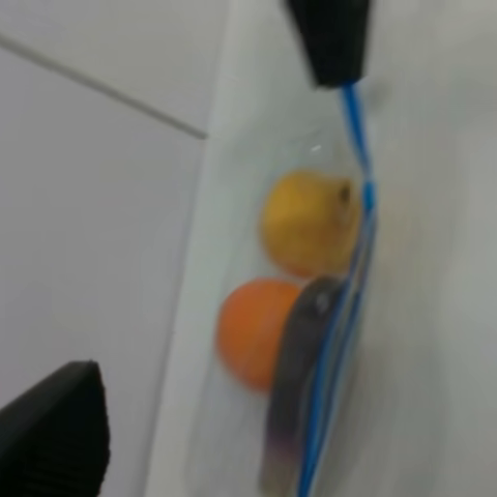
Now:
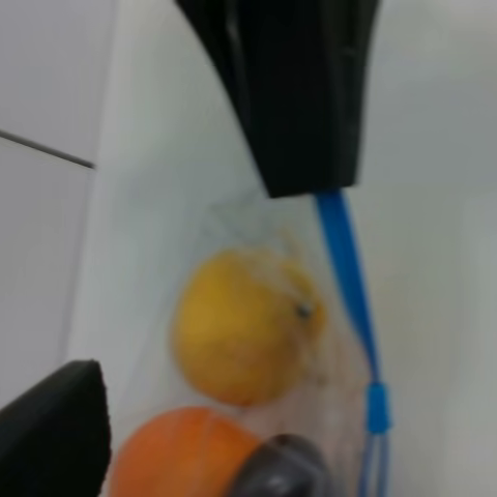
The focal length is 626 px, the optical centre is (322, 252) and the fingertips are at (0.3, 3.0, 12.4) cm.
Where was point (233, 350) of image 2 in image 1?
[298, 228]
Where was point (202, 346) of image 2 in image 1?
[279, 226]
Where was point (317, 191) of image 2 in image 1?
[344, 83]
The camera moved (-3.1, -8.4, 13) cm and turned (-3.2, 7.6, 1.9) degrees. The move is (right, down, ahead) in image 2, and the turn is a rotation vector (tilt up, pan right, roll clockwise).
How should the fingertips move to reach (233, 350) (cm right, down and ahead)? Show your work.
In image 1: (298, 228)
Lens distortion: small
Without the rotation = (298, 228) rotated by (3.2, -7.6, -1.9) degrees = (212, 194)
Shift in y = 194 − 350 = -156 px
Pixels from centre = 194 − 252 = -58 px
Depth = (focal length × move down − pixels from centre × move ahead) ÷ shift = (626 × (-8.4) − (-58) × 13) ÷ (-156) = (-5258.4 − (-754)) ÷ (-156) = -4504.4 ÷ (-156) = 28.9 cm
Right of the camera = (x − centre x) × depth ÷ focal length = (233 − 322) × 28.9 ÷ 626 = -4.1 cm
Down from the camera = (y − centre y) × depth ÷ focal length = (350 − 252) × 28.9 ÷ 626 = 4.5 cm
From the fingertips = (right, down, depth) − fingertips = (-4.1, 4.5, 28.9) − (0.3, 3.0, 12.4) = (-4.4, 1.5, 16.5) cm
Would the fingertips close on that exact spot? no
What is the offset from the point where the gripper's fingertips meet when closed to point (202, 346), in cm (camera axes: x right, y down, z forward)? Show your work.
In image 1: (279, 226)
Lens distortion: small
Without the rotation = (279, 226) rotated by (3.2, -7.6, -1.9) degrees = (193, 193)
Shift in y = 193 − 346 = -153 px
Pixels from centre = 193 − 252 = -59 px
Depth = (focal length × move down − pixels from centre × move ahead) ÷ shift = (626 × (-8.4) − (-59) × 13) ÷ (-153) = (-5258.4 − (-767)) ÷ (-153) = -4491.4 ÷ (-153) = 29.4 cm
Right of the camera = (x − centre x) × depth ÷ focal length = (202 − 322) × 29.4 ÷ 626 = -5.6 cm
Down from the camera = (y − centre y) × depth ÷ focal length = (346 − 252) × 29.4 ÷ 626 = 4.4 cm
From the fingertips = (right, down, depth) − fingertips = (-5.6, 4.4, 29.4) − (0.3, 3.0, 12.4) = (-5.9, 1.4, 17.0) cm
Would the fingertips close on that exact spot? no
